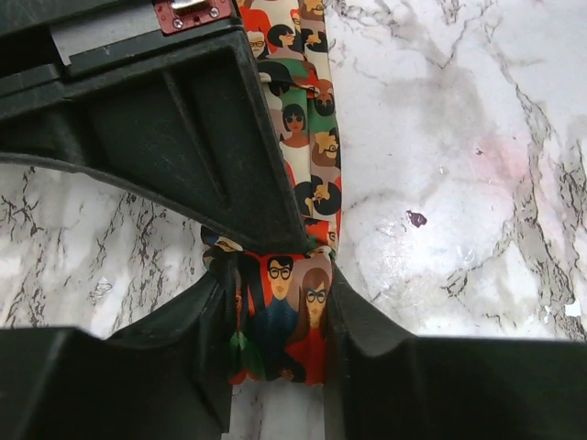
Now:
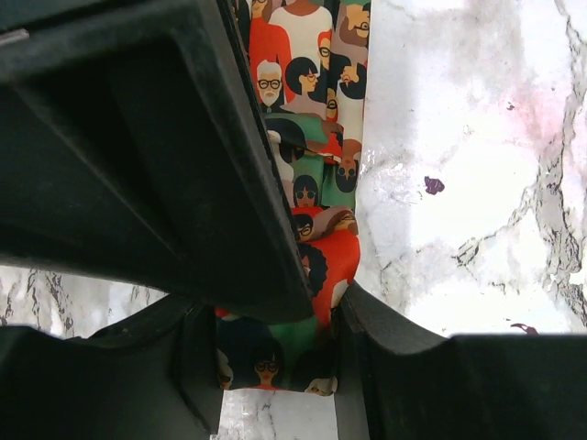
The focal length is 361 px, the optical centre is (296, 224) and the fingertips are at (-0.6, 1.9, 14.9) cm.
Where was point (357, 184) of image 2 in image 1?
[342, 216]
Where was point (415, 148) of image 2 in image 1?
[395, 186]
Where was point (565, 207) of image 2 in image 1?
[546, 239]
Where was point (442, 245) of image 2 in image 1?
[430, 275]
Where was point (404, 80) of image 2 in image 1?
[381, 130]
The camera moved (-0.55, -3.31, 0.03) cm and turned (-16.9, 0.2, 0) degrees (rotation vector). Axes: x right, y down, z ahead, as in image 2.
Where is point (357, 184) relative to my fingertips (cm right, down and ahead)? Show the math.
In image 1: (342, 216)
Lens distortion: small
With the camera's turn undone = (342, 216) rotated by (16.9, -0.2, 0) degrees = (343, 106)
Shift in y = 106 - 184 = -78 px
Pixels from centre = 106 - 224 = -118 px
Depth = (focal length * move down - pixels from centre * move ahead) / shift = (361 * (-3.31) - (-118) * 0.03) / (-78) = (-1194.91 - (-3.54)) / (-78) = -1191.37 / (-78) = 15.3 cm
Right of the camera = (x - centre x) * depth / focal length = (357 - 296) * 15.3 / 361 = 2.6 cm
Down from the camera = (y - centre y) * depth / focal length = (184 - 224) * 15.3 / 361 = -1.7 cm
From the fingertips = (right, down, depth) - fingertips = (2.6, -1.7, 15.3) - (-0.6, 1.9, 14.9) = (3.2, -3.6, 0.4) cm
Between the fingers? no
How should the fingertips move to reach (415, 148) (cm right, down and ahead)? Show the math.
In image 1: (395, 186)
Lens distortion: small
With the camera's turn undone = (395, 186) rotated by (16.9, -0.2, 0) degrees = (401, 72)
Shift in y = 72 - 148 = -76 px
Pixels from centre = 72 - 224 = -152 px
Depth = (focal length * move down - pixels from centre * move ahead) / shift = (361 * (-3.31) - (-152) * 0.03) / (-76) = (-1194.91 - (-4.56)) / (-76) = -1190.35 / (-76) = 15.7 cm
Right of the camera = (x - centre x) * depth / focal length = (415 - 296) * 15.7 / 361 = 5.2 cm
Down from the camera = (y - centre y) * depth / focal length = (148 - 224) * 15.7 / 361 = -3.3 cm
From the fingertips = (right, down, depth) - fingertips = (5.2, -3.3, 15.7) - (-0.6, 1.9, 14.9) = (5.8, -5.2, 0.8) cm
Between the fingers? no
